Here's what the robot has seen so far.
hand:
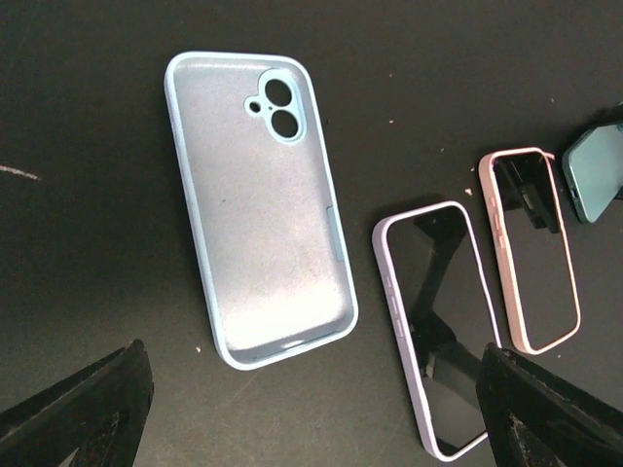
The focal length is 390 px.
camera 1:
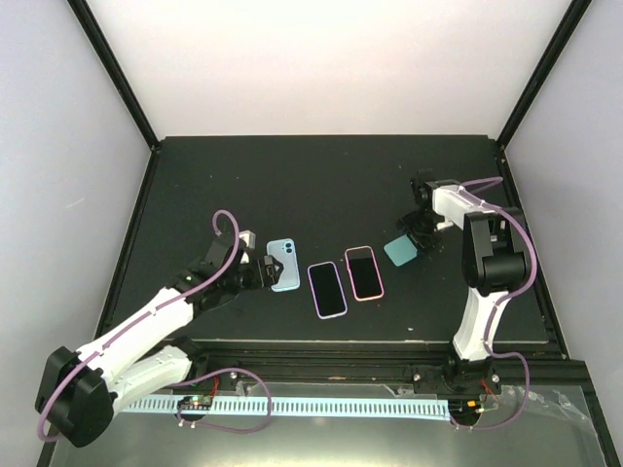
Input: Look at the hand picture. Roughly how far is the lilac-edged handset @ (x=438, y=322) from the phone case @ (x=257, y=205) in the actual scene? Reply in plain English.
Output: I'd say 0.131 m.
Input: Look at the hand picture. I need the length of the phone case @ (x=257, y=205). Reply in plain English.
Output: Around 0.152 m long.
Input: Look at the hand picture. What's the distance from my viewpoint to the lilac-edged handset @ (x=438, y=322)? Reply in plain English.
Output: Looks like 0.234 m.
